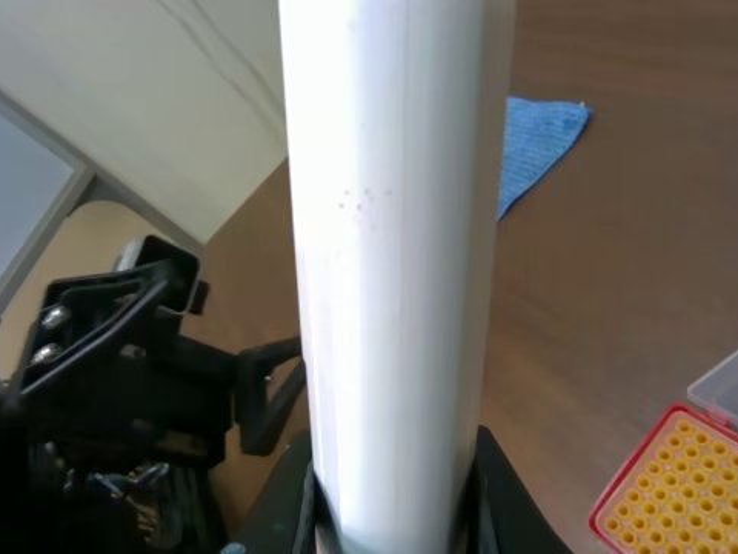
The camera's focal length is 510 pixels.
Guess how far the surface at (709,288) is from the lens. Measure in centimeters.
34.9 centimeters
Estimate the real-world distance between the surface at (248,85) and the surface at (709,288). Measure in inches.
56.6 inches
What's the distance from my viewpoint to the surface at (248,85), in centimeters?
152.0 centimeters
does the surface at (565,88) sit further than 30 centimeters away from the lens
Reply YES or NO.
YES
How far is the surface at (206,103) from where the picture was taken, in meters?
1.478 meters
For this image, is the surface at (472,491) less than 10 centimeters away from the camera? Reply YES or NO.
YES
